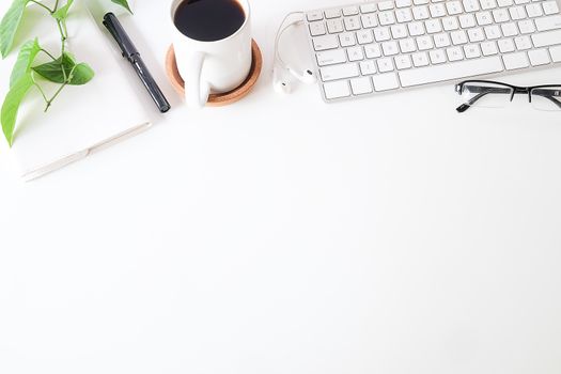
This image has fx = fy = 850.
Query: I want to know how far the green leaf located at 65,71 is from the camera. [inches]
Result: 29.0
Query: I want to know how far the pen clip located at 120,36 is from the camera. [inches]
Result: 30.2
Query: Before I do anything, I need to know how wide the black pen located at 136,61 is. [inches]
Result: 0.4
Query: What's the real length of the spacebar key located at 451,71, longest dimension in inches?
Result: 3.7
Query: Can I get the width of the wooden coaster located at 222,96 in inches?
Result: 3.1
